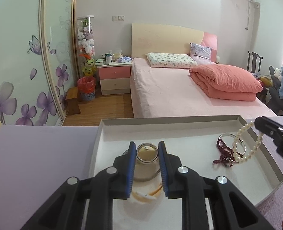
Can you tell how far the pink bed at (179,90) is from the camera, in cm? ~108.9 centimeters.
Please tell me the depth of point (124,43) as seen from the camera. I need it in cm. ~173.7 centimeters.
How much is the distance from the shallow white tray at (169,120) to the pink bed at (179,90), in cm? ~91.4 centimeters.
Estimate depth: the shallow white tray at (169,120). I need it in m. ~0.249 meters.
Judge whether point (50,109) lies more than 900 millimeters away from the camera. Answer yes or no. Yes.
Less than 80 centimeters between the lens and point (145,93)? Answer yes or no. No.
